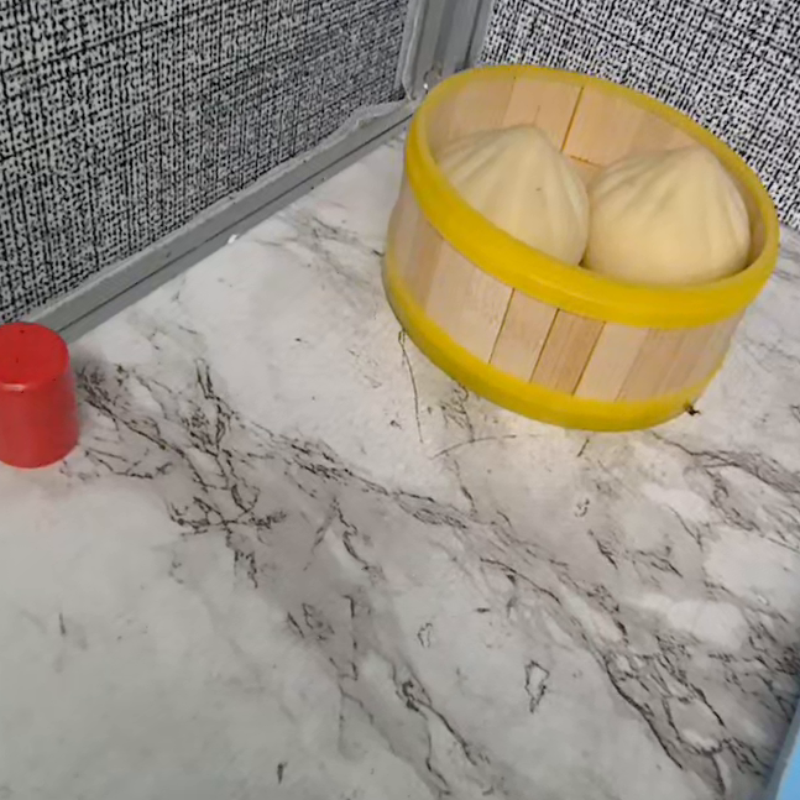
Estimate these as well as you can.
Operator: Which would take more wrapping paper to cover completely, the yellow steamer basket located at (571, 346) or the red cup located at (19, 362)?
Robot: The yellow steamer basket
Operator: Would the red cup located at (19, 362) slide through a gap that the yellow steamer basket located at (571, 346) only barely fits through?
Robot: Yes
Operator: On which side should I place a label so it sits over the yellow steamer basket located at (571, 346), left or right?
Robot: Right
